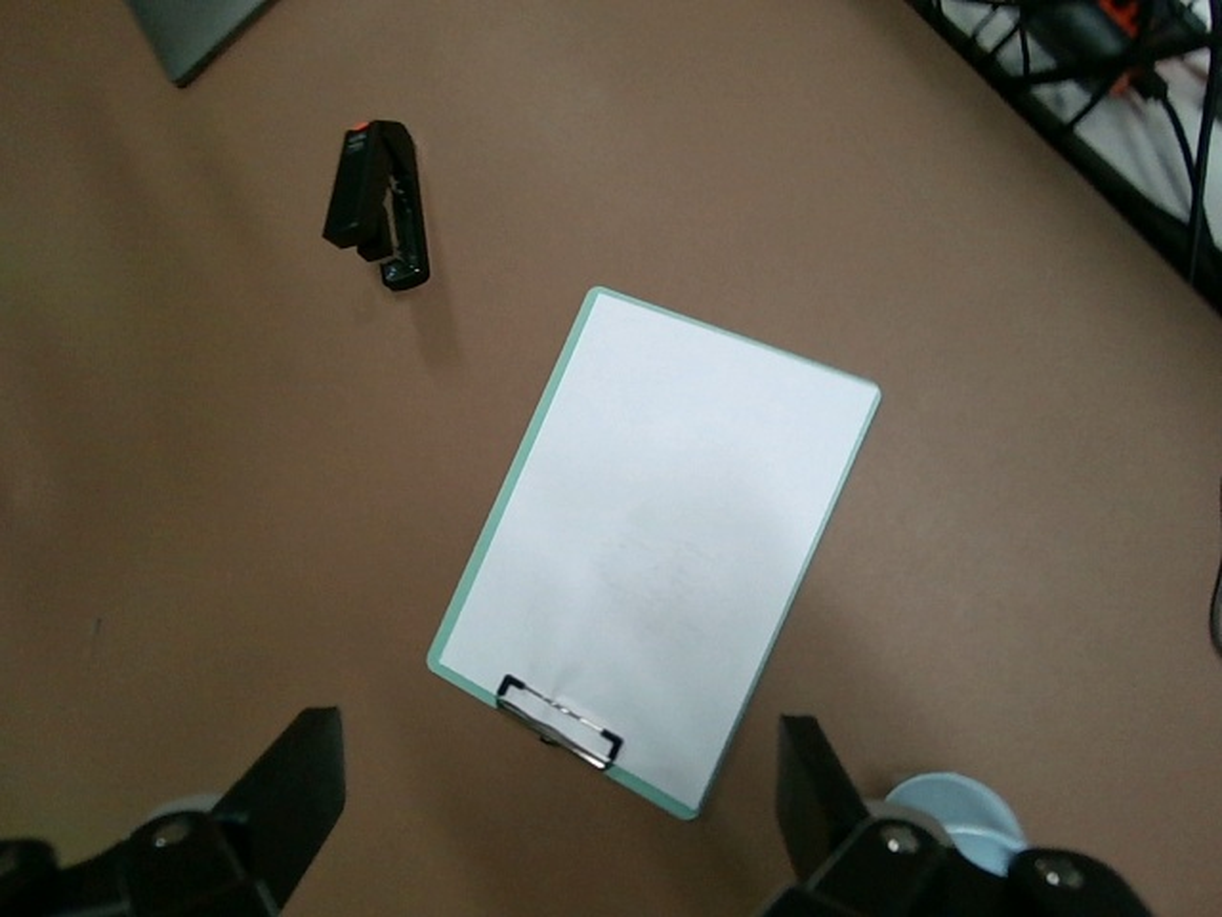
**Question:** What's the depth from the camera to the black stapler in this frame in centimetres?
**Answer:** The camera is 54.1 cm from the black stapler.

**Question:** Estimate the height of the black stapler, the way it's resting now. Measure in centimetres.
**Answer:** It's 8.8 cm tall.

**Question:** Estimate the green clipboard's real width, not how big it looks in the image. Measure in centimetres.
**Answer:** I'd say 21.8 cm.

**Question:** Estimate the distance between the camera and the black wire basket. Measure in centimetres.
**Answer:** 46.6 cm, roughly.

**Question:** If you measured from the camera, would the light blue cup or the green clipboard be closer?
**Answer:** Looks like the light blue cup.

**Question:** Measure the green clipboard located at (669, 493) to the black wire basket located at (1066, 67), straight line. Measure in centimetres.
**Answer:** Straight line: 37.3 cm.

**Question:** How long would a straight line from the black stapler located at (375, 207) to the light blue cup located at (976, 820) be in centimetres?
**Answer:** Close to 54.9 cm.

